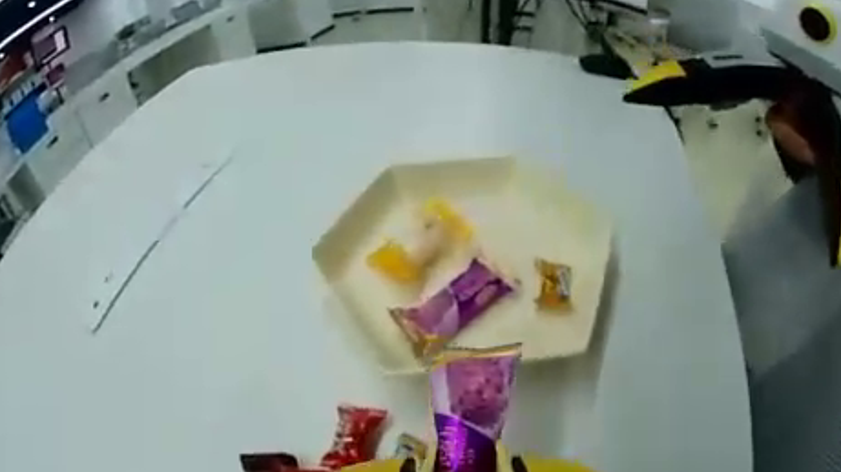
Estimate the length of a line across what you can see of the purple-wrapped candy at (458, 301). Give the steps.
Physical size ≈ 7.4 cm
Edges: (407, 334), (499, 275)
Size in the image = √((499 - 407)² + (334 - 275)²) = 109 px
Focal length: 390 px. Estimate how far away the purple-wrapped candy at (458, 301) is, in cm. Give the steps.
Distance = focal length · physical size / size in the image = 390 · 7.4 / 109 = 26.5 cm
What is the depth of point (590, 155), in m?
0.39
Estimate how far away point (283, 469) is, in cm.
18.2
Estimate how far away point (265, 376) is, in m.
0.24
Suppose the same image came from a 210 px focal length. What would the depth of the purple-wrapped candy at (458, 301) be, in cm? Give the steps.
Distance = focal length · physical size / size in the image = 210 · 7.4 / 109 = 14.3 cm
